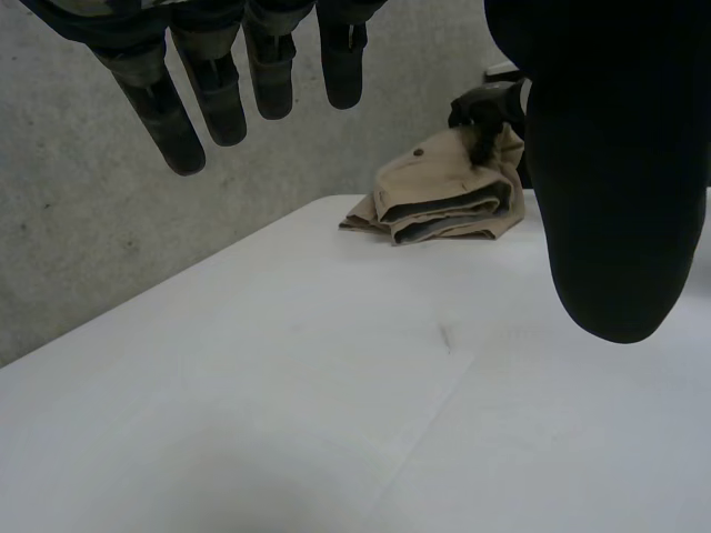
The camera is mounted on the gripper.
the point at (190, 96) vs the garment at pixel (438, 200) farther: the point at (190, 96)
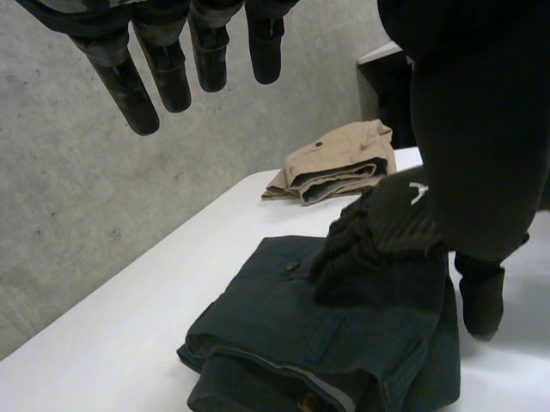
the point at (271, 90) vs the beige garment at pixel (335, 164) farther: the point at (271, 90)
